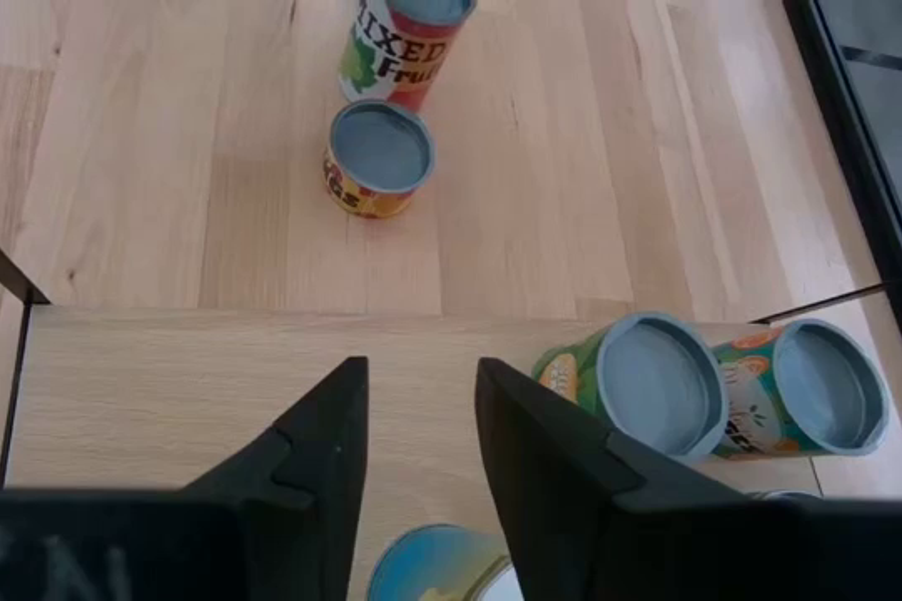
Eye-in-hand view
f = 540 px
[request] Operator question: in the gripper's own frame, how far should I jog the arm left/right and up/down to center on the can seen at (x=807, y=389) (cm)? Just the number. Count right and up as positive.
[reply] [19.1, -7.1]
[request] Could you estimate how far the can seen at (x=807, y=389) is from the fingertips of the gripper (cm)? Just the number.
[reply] 23.9
